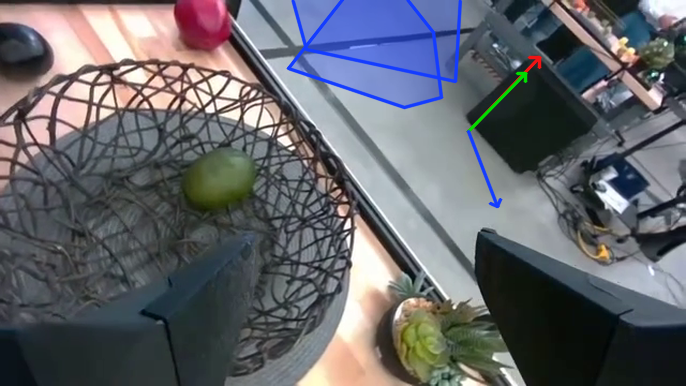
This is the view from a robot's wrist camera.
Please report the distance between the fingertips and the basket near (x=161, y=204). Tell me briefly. My estimate: 13.9 inches.
